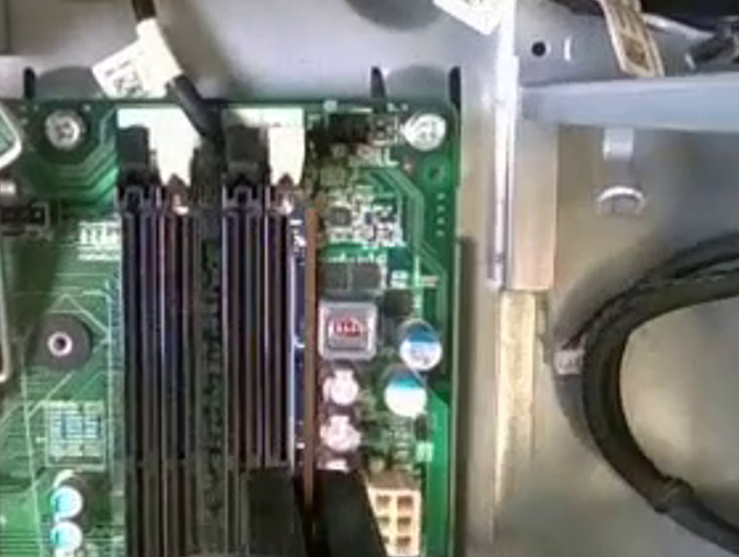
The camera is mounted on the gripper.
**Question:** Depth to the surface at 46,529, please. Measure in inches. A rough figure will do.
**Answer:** 9 inches

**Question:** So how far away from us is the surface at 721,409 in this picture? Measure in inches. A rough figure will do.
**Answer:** 10 inches

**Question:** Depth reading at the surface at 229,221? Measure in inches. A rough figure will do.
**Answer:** 8 inches

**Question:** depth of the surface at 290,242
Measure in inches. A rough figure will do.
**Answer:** 8 inches

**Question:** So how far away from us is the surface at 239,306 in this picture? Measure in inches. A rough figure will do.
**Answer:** 8 inches

